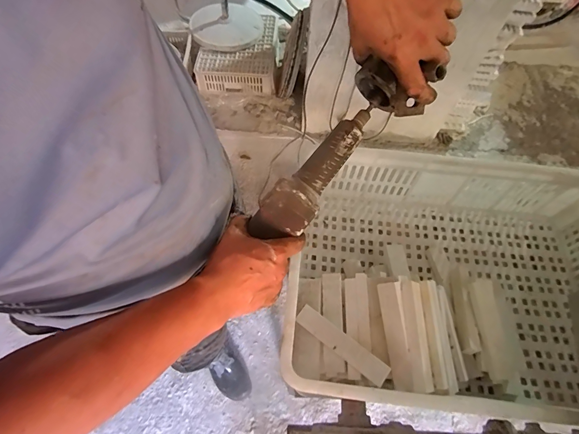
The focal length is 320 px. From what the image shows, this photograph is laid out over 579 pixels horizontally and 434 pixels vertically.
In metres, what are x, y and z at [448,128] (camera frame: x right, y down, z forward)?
(0.741, -0.413, 1.505)

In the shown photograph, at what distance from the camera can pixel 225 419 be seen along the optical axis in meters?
1.04

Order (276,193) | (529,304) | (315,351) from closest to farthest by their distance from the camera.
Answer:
1. (276,193)
2. (315,351)
3. (529,304)

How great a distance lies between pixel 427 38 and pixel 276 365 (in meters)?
1.07

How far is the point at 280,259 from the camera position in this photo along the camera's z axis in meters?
0.36

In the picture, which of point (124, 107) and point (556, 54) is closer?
point (124, 107)

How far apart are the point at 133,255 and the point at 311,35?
3.719 feet

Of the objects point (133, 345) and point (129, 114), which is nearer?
point (129, 114)

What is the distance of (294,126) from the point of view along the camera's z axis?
1.65 m

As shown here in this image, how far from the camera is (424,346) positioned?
0.46m

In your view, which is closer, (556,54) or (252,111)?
(252,111)

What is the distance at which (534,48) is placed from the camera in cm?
218.4

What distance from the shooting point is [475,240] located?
0.67 meters

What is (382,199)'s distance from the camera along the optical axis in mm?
709

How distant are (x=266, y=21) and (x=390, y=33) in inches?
69.32

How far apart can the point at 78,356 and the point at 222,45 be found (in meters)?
1.74

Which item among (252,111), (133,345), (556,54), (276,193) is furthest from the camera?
(556,54)

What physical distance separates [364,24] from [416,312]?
0.38 m

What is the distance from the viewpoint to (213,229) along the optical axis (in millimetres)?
384

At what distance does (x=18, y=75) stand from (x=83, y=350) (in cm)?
20.9

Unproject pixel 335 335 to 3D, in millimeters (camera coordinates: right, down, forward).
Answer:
(68, 176, 477)

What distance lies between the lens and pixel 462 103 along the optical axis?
4.594ft

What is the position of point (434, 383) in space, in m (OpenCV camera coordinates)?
(0.200, 0.229, 0.445)
